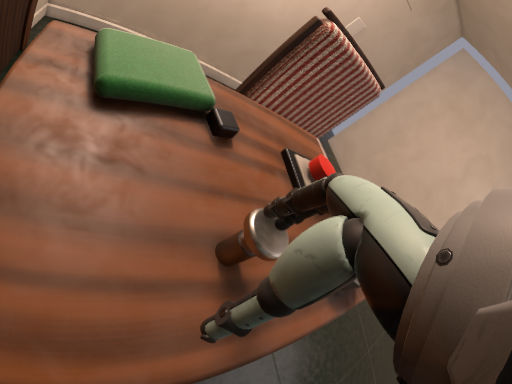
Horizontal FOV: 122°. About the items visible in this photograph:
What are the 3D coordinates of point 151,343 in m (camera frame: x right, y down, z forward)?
(-0.073, 0.106, 0.134)

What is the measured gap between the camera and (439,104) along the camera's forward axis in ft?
7.63

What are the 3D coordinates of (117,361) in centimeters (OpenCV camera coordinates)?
(-9.1, 11.1, 11.0)

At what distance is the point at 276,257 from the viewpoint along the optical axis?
0.582 feet

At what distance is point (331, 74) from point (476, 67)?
112.03 inches

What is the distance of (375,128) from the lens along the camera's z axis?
2995 millimetres

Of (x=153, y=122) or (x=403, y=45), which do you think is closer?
(x=153, y=122)

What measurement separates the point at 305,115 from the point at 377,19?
4.960 feet

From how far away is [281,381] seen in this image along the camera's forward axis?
1018mm

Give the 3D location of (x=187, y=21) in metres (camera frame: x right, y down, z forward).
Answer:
(-0.527, -1.311, 1.466)

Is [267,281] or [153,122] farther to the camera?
[153,122]

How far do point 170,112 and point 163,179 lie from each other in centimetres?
9.5

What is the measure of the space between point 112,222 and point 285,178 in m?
0.26

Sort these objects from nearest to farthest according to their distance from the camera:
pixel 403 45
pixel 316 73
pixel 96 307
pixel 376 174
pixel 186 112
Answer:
pixel 96 307 < pixel 186 112 < pixel 316 73 < pixel 403 45 < pixel 376 174

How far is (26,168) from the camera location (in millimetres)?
119

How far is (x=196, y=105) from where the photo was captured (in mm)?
272

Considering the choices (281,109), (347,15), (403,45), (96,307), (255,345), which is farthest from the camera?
(403,45)

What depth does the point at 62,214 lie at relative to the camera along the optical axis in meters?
0.13

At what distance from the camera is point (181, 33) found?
5.075ft

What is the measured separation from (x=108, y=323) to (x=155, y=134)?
0.595ft

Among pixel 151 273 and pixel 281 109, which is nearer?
pixel 151 273

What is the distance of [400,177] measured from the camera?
267.2cm

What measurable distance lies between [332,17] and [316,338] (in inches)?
72.50
